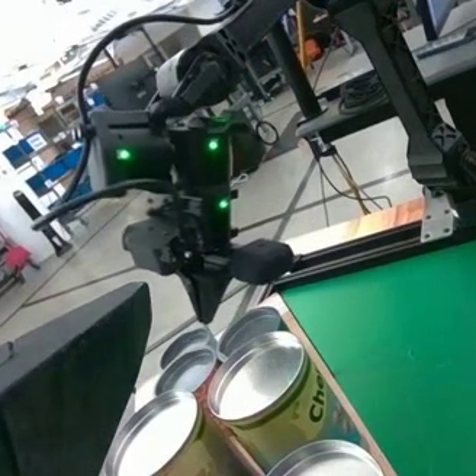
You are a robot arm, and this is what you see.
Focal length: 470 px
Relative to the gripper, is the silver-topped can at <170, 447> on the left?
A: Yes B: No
A
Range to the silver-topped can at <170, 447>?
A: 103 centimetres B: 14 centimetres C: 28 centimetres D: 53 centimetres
C
